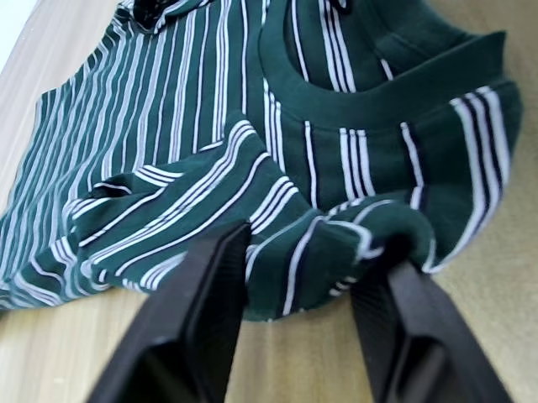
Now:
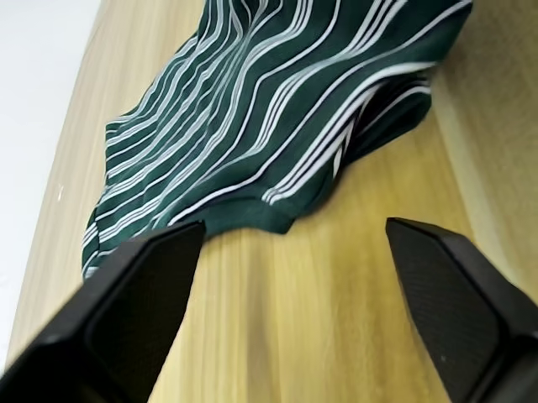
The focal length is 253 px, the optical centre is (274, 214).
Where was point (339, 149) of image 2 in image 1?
moved
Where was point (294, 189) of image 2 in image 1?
[223, 175]
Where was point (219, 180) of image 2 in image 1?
moved
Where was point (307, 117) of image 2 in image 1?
moved
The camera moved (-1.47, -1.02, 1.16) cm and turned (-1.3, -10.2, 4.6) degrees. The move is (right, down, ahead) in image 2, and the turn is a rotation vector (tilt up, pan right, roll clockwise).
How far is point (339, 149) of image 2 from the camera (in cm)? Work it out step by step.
In image 1: it moved, so can't triangulate
Estimated depth ≈ 11.4 cm
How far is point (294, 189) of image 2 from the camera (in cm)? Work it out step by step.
In image 1: (223, 175)
Lens distortion: small
Without the rotation = (223, 175) rotated by (1.3, 10.2, -4.6) degrees = (265, 172)
Parallax in x = 265 - 294 = -29 px
Pixels from centre = 265 - 274 = -9 px
Depth = (focal length * move right - pixels from centre * move ahead) / parallax = (253 * (-1.47) - (-9) * 1.16) / (-29) = (-371.91 - (-10.44)) / (-29) = -361.47 / (-29) = 12.5 cm
